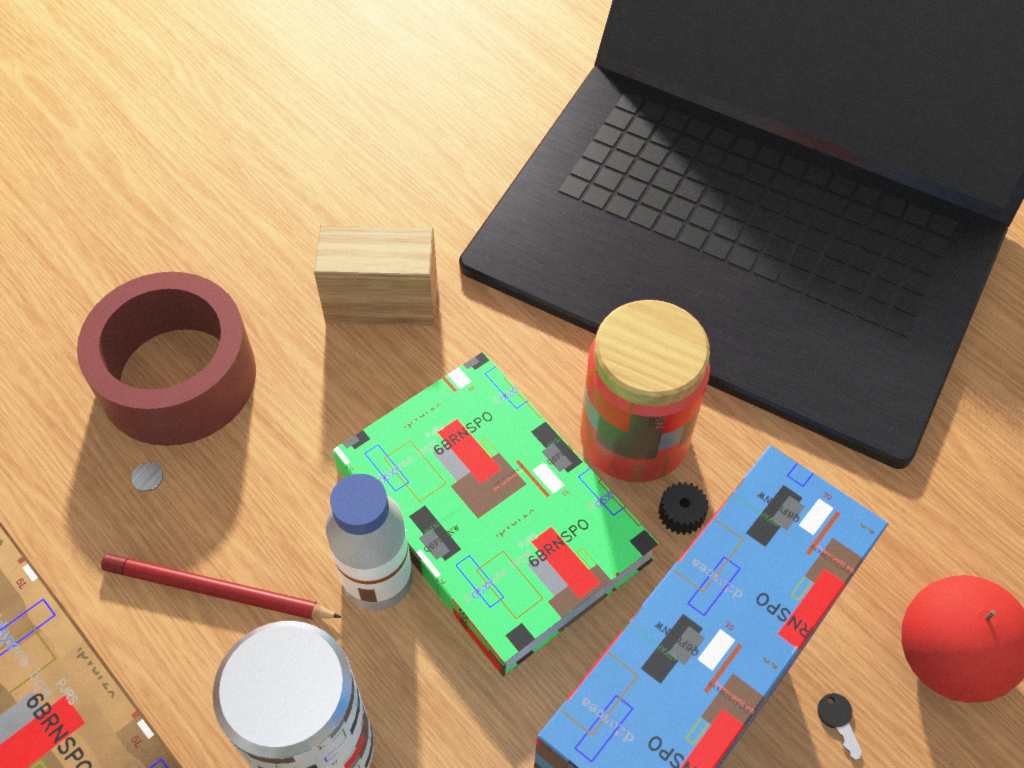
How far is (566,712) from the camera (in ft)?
1.53

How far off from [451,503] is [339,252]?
183 millimetres

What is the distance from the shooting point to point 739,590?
1.623 ft

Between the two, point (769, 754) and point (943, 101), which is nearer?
point (769, 754)

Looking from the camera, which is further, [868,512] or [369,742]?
[369,742]

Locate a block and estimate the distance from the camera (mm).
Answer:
[377, 275], 763 mm

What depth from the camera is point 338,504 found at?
62.2 centimetres

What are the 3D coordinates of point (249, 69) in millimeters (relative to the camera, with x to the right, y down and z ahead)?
(-207, -248, 936)

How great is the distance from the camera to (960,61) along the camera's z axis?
0.81 m

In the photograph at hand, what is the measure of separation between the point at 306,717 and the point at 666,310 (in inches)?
11.92

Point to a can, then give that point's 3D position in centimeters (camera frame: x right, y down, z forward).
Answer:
(292,700), at (-10.3, 14.9, 55.7)

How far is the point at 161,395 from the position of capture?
2.386 ft

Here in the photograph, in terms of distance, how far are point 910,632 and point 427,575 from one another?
0.910 ft

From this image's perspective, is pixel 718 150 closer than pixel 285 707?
No

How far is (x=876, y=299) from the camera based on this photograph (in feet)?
2.66

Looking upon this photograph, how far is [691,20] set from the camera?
34.61 inches

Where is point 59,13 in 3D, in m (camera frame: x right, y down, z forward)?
(-0.369, -0.302, 0.967)

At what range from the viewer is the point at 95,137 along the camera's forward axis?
0.90 m

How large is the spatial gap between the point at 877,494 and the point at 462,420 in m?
0.27
